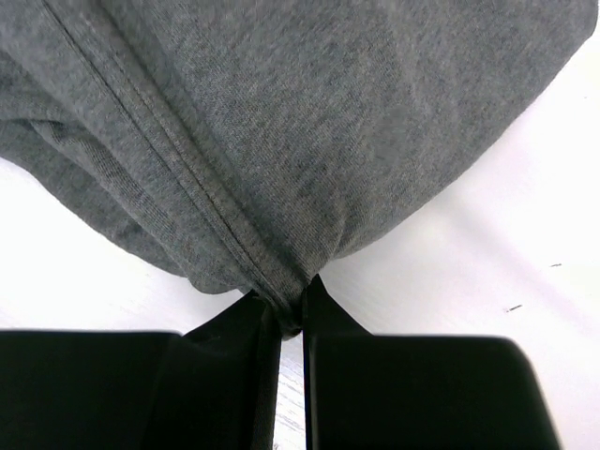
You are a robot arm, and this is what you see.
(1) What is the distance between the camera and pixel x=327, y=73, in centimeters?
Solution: 14.2 cm
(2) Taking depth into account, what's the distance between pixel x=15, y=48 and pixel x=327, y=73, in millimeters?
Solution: 103 mm
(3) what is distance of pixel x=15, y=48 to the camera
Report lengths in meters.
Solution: 0.114 m
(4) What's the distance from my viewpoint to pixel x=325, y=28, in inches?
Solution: 5.6 in
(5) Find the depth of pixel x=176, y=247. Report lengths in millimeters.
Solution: 126 mm
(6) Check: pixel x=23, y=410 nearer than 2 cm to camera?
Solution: no
